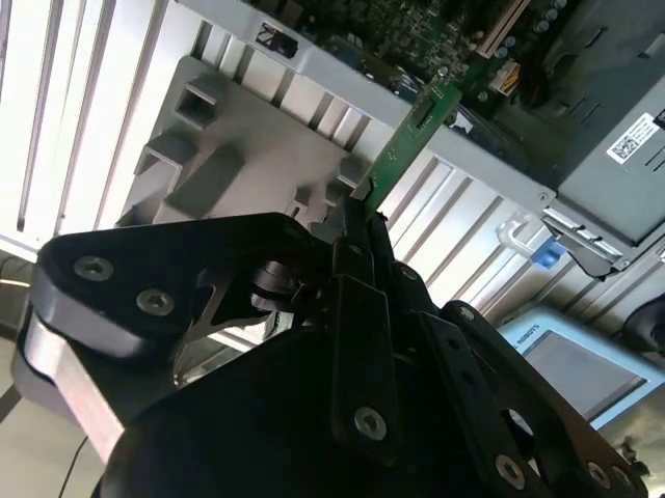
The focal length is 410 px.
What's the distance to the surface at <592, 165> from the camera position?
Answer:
8.9 inches.
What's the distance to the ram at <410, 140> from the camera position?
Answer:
6.2 inches.
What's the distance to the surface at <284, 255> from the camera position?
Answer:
4.4 inches.
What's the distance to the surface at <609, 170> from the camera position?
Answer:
8.9 inches.
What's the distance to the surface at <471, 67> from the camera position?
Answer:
13.2 inches.
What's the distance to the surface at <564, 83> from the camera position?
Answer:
10.9 inches.
